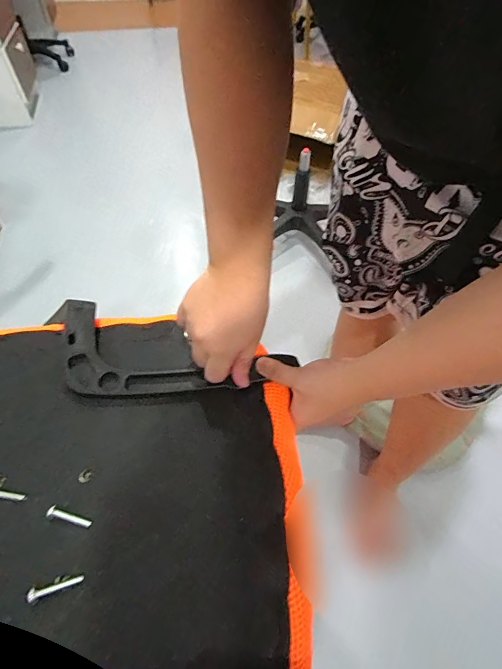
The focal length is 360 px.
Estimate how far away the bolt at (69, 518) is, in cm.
30.7
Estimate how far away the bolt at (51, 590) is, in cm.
27.7
